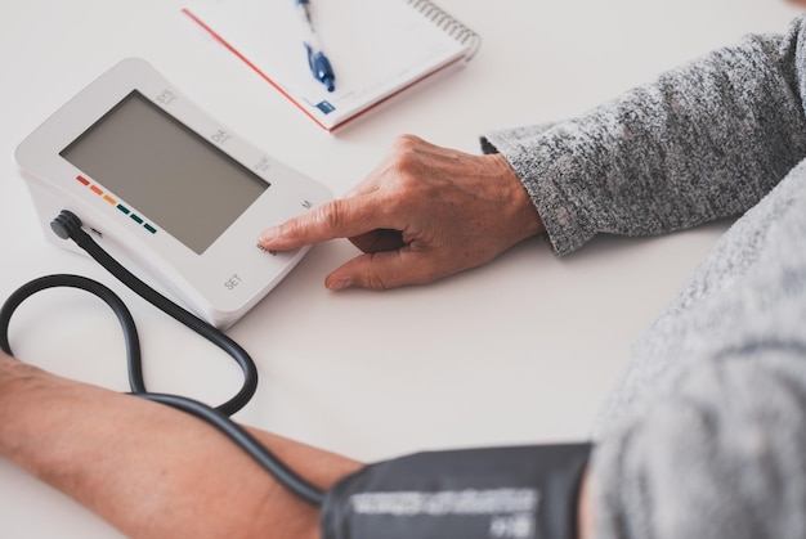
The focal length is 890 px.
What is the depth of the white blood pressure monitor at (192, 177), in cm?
74.9
